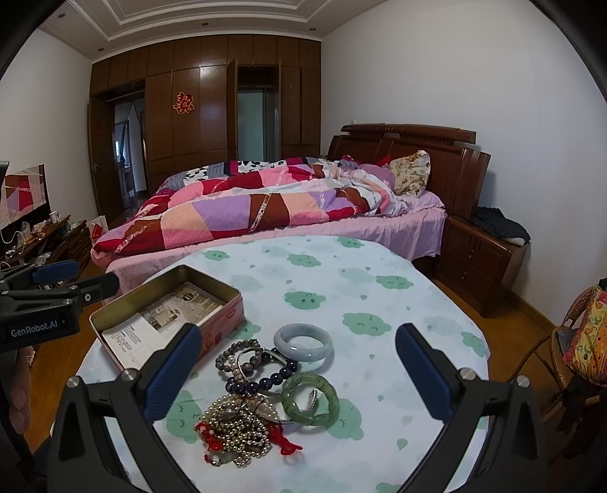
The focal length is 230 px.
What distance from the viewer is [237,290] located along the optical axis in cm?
31.8

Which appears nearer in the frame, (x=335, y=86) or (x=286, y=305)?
(x=286, y=305)

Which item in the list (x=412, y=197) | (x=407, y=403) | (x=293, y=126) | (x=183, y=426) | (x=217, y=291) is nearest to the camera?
(x=183, y=426)

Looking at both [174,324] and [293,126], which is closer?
[174,324]

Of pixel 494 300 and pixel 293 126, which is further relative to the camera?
pixel 293 126

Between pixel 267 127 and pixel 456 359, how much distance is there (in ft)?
13.247

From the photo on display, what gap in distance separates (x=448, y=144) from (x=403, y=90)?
83.3 centimetres

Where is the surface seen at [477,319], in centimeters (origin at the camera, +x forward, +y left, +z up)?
(103.6, -107.2, -35.7)

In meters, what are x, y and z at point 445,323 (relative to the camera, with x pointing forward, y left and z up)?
(0.286, -0.223, -0.097)

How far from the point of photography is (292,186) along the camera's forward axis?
3.961 feet

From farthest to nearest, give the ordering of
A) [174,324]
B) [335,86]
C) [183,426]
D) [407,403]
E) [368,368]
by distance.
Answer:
[335,86] → [174,324] → [368,368] → [407,403] → [183,426]

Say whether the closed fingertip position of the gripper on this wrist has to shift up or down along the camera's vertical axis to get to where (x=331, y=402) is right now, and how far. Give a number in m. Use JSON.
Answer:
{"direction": "down", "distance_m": 0.107}

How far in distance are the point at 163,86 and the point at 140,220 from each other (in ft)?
8.771

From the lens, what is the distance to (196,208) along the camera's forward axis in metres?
0.913

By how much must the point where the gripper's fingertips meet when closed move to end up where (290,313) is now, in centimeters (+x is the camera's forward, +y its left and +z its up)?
(20.9, 1.0, -4.5)

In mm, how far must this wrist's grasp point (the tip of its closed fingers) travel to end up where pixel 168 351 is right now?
73

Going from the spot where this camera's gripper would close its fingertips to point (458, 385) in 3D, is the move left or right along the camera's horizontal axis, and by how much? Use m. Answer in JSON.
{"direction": "right", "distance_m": 0.055}

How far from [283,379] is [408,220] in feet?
3.946

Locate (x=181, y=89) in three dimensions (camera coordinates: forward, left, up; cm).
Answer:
(223.0, 154.3, 228.4)

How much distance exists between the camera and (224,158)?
9.721 ft

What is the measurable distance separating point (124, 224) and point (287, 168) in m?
0.984

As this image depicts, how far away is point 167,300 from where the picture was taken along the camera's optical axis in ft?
1.133

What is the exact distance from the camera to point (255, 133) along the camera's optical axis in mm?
3583

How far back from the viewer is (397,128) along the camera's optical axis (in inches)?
66.96

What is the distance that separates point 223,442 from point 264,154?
4.160m

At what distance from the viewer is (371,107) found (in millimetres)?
2093

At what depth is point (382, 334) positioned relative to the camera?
290 mm
